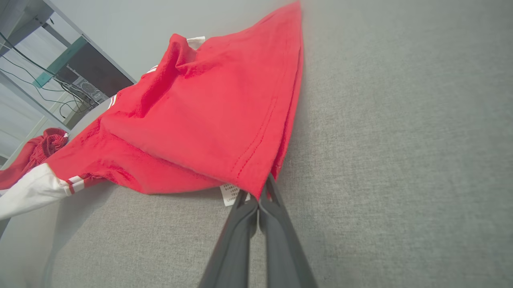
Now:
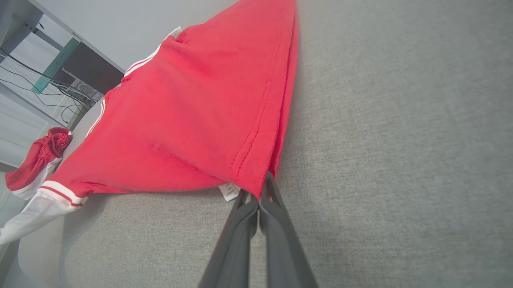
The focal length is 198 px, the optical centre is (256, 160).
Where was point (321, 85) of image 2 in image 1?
[325, 132]
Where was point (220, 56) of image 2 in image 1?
[227, 84]
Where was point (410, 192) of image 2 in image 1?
[408, 259]
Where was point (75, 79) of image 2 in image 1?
[78, 77]
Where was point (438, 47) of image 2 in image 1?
[443, 110]
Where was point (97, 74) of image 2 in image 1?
[101, 74]
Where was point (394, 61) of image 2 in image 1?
[399, 118]
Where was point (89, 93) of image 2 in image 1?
[90, 91]
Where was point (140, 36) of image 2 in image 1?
[149, 44]
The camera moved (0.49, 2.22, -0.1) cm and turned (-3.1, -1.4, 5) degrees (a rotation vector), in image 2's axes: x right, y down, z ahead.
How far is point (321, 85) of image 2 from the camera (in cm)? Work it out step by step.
In image 1: (325, 132)
Lens distortion: small
With the camera's turn undone = (325, 132) rotated by (3.1, 1.4, -5) degrees = (328, 114)
Parallax in y = 114 - 85 = 29 px
Pixels from centre = 114 - 160 = -46 px
Depth = (focal length * move down - pixels from centre * move ahead) / parallax = (198 * 2.22 - (-46) * (-0.1)) / 29 = (439.56 - 4.6) / 29 = 434.96 / 29 = 15.0 cm
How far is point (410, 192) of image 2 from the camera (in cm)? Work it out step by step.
In image 1: (408, 259)
Lens distortion: small
With the camera's turn undone = (408, 259) rotated by (3.1, 1.4, -5) degrees = (420, 234)
Parallax in y = 234 - 192 = 42 px
Pixels from centre = 234 - 160 = 74 px
Depth = (focal length * move down - pixels from centre * move ahead) / parallax = (198 * 2.22 - 74 * (-0.1)) / 42 = (439.56 - (-7.4)) / 42 = 446.96 / 42 = 10.6 cm
